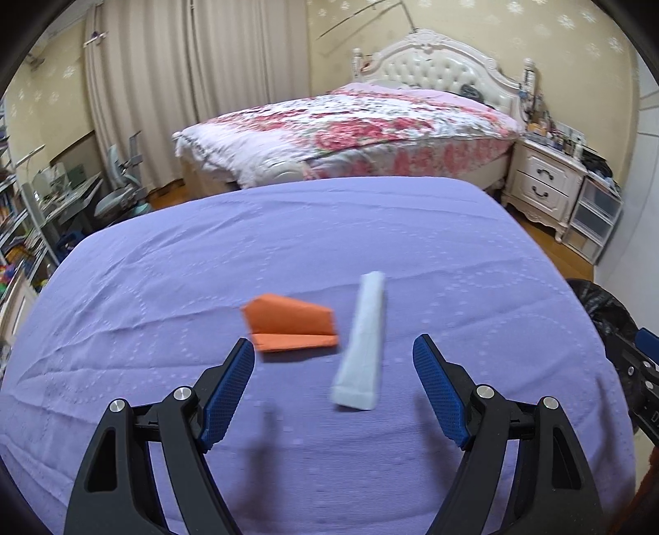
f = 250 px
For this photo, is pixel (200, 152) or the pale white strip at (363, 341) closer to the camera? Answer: the pale white strip at (363, 341)
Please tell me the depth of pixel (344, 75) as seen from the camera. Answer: approximately 233.3 centimeters
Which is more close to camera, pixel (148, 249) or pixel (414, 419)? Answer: pixel (414, 419)
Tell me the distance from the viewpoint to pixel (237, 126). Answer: approximately 80.5 centimeters
